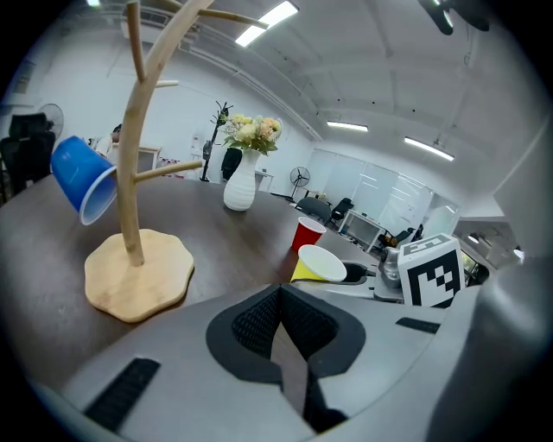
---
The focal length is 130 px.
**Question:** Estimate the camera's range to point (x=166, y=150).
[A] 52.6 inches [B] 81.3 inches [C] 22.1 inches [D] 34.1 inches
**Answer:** B

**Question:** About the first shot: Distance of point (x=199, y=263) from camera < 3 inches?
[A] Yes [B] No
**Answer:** B

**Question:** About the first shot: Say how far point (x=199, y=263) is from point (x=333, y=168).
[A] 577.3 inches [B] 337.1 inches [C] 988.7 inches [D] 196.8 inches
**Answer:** D

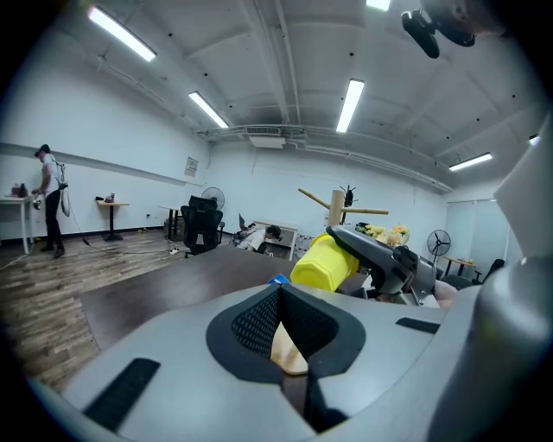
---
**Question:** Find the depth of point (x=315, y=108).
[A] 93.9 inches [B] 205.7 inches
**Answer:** A

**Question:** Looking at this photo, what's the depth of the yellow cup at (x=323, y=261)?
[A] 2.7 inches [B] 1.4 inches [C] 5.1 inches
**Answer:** C

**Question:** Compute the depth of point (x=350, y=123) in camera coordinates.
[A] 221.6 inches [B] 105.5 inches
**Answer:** B

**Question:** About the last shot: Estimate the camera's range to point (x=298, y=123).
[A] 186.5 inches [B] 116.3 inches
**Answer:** B

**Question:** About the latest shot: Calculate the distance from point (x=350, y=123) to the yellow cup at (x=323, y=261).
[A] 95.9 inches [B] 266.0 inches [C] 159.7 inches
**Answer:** C

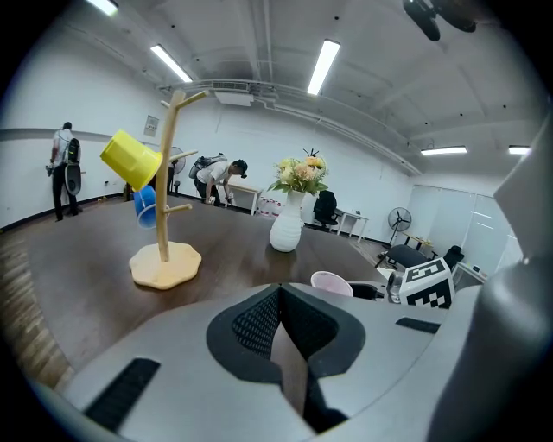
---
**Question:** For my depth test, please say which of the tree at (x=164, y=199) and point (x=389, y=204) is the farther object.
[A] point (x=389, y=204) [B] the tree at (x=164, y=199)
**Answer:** A

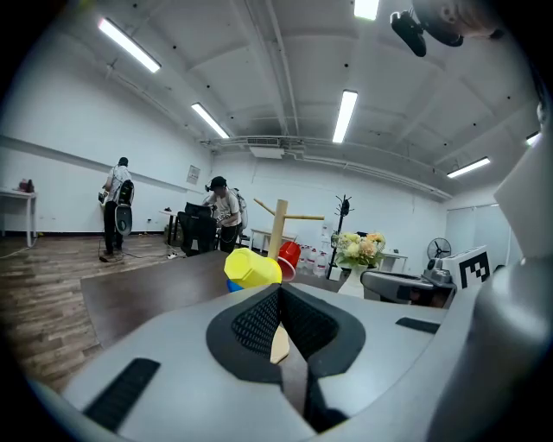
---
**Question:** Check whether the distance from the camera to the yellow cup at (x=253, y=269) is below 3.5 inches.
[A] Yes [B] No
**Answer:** B

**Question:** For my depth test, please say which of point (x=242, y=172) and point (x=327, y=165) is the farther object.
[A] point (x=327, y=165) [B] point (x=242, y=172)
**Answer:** B

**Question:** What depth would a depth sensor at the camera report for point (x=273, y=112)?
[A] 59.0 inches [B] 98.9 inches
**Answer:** B

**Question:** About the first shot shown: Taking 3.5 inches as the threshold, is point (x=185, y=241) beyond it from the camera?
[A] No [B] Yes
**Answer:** B

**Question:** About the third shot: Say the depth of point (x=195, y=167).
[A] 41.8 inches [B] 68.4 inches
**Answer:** B

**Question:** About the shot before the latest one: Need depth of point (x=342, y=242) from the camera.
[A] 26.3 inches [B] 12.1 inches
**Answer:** A

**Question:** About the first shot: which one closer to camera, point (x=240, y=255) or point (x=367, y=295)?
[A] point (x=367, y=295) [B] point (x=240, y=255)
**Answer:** A

